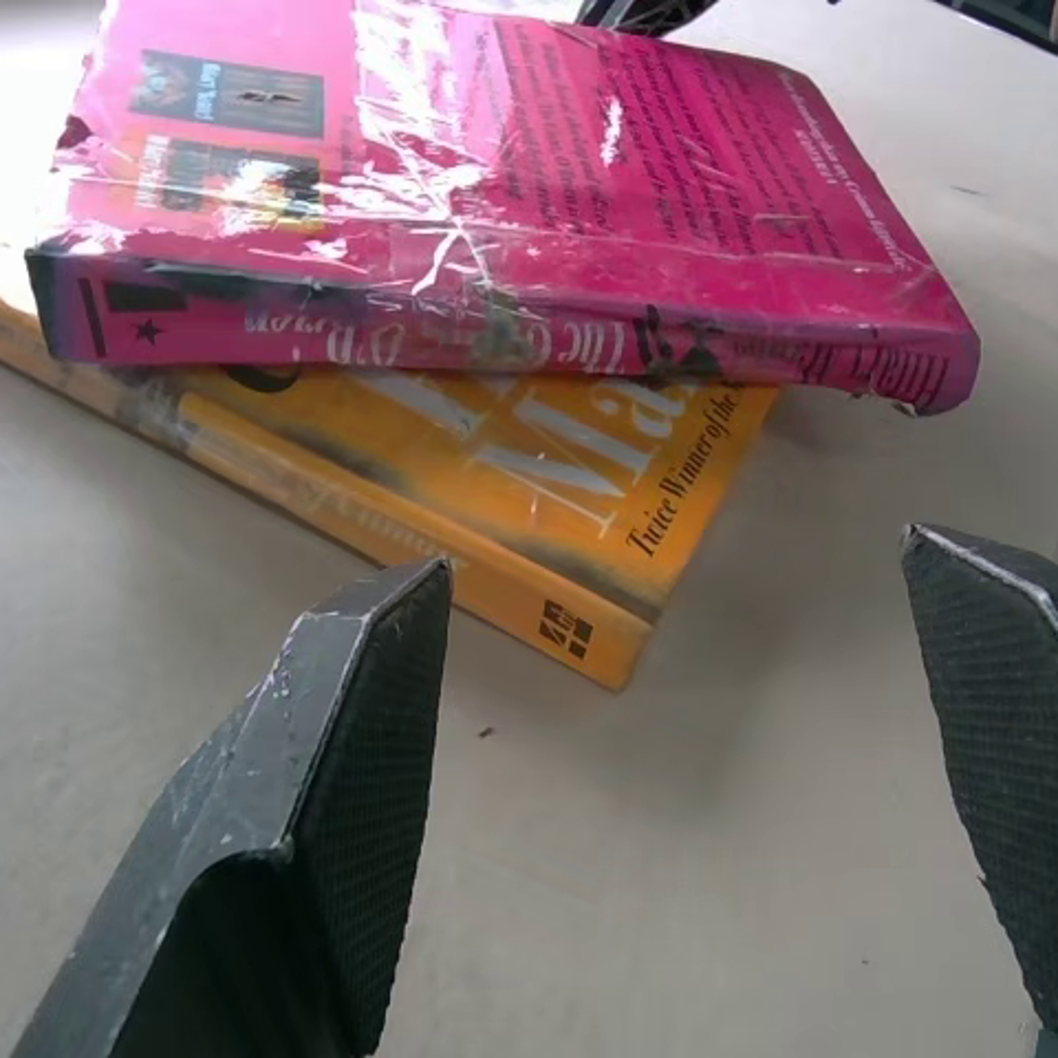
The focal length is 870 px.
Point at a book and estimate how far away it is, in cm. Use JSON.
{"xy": [300, 181], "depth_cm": 18.1}
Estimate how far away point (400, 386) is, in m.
0.186
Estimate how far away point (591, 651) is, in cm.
16.7
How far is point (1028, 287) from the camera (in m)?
0.341
